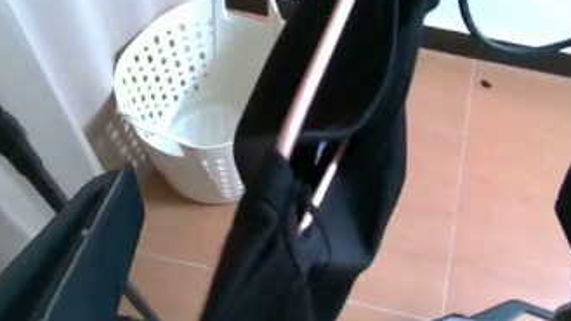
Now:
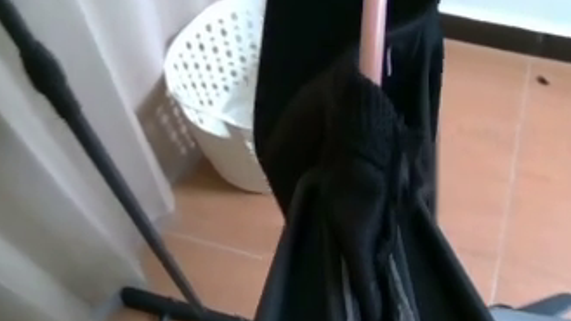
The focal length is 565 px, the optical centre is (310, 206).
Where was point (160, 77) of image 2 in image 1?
[110, 94]
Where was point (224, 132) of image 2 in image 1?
[178, 151]
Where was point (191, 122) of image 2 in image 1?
[143, 140]
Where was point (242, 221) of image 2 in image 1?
[194, 233]
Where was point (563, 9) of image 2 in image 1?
[504, 15]
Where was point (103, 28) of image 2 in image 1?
[49, 55]
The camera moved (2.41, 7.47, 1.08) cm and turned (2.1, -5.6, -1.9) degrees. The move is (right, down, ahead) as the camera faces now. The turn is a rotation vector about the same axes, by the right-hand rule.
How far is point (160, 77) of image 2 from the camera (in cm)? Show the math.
Match in image 1: (110, 94)
Lens distortion: small
Without the rotation = (110, 94) rotated by (-2.1, 5.6, 1.9) degrees = (175, 113)
Parallax in y = 113 - 77 = 36 px
Pixels from centre = 113 - 206 = -93 px
Depth = (focal length · move down - pixels from centre · move ahead) / parallax = (565 · 7.47 - (-93) · 1.08) / 36 = (4220.55 - (-100.44)) / 36 = 4320.99 / 36 = 120.0 cm
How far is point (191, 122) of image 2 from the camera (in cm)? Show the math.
Match in image 1: (143, 140)
Lens distortion: small
Without the rotation = (143, 140) rotated by (-2.1, 5.6, 1.9) degrees = (204, 158)
Parallax in y = 158 - 122 = 36 px
Pixels from centre = 158 - 206 = -48 px
Depth = (focal length · move down - pixels from centre · move ahead) / parallax = (565 · 7.47 - (-48) · 1.08) / 36 = (4220.55 - (-51.84)) / 36 = 4272.39 / 36 = 118.7 cm
